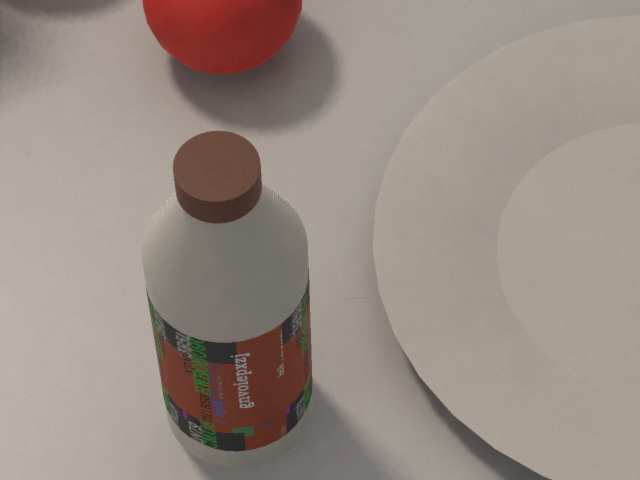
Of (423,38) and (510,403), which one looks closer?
(510,403)

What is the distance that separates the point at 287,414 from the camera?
75.7 cm

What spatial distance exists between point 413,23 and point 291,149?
0.093 metres

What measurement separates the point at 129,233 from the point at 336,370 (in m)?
0.114

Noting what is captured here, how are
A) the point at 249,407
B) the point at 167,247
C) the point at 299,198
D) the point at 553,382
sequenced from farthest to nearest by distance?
the point at 299,198
the point at 553,382
the point at 249,407
the point at 167,247

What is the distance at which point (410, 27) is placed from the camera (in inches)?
35.65

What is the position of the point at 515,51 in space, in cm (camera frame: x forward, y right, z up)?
(87.7, 8.9, 8.6)

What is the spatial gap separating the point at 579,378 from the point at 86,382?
20.4 cm

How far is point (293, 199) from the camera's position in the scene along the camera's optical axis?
0.851 meters

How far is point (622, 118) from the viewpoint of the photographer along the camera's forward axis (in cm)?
86.8

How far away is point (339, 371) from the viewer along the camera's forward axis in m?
0.802

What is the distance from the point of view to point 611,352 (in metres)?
0.801

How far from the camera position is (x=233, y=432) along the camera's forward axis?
0.752m

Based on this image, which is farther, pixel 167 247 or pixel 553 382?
pixel 553 382

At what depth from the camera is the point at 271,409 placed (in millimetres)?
744

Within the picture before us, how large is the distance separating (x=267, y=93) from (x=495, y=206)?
0.122 m

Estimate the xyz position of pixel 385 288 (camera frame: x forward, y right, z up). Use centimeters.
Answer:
(80.6, 2.7, -2.0)
